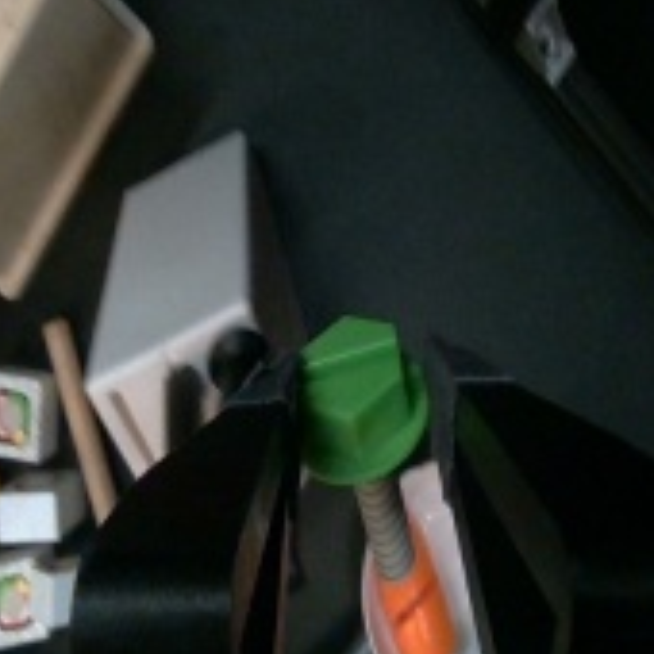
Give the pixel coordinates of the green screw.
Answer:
[359, 402]

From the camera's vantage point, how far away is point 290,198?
37.9cm

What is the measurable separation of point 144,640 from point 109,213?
347 mm

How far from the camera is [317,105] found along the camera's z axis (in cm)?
37.6

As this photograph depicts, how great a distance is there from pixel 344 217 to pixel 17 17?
0.195 meters

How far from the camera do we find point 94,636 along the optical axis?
0.072 m

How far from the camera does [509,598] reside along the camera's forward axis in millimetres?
109

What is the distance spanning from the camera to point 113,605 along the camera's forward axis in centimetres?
7.2

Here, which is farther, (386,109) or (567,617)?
(386,109)

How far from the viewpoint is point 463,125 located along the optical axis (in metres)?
0.371

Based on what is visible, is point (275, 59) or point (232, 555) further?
point (275, 59)

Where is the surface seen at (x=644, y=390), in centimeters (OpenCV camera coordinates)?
(19.7, 2.9, 37.3)

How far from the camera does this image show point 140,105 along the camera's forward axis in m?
0.382

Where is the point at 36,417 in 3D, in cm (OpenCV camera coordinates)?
(-17.5, 4.1, 36.5)

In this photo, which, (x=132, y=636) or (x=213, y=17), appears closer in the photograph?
(x=132, y=636)

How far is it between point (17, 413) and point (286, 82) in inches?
8.79

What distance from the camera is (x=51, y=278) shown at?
0.390 metres

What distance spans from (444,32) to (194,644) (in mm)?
351
